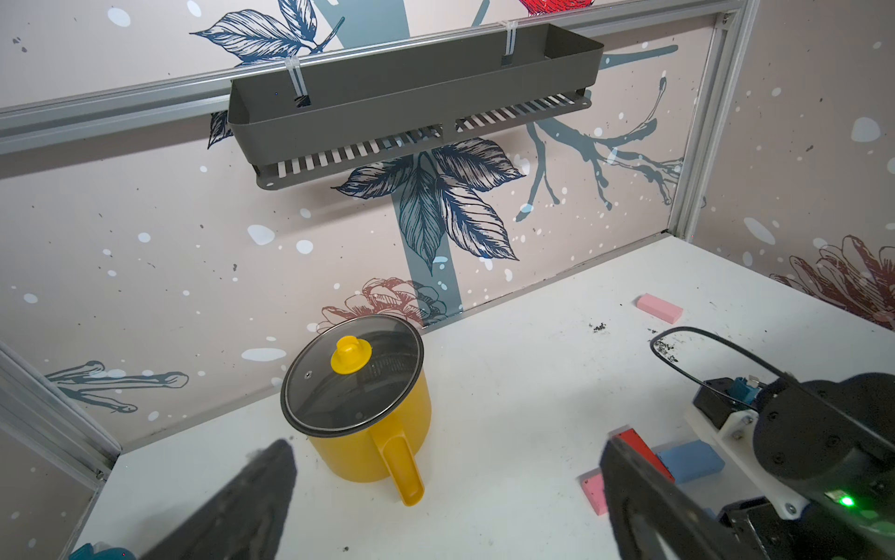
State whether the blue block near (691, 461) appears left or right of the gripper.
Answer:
right
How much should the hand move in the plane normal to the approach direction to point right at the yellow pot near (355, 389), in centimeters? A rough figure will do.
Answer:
10 centimeters left, 18 centimeters down
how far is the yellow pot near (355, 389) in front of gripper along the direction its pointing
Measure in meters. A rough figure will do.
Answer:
0.19 meters
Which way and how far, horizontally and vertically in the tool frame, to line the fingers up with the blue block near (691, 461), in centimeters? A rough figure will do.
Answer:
27 centimeters right, 24 centimeters down
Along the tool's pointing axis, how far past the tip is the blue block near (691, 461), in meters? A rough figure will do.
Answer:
0.16 meters
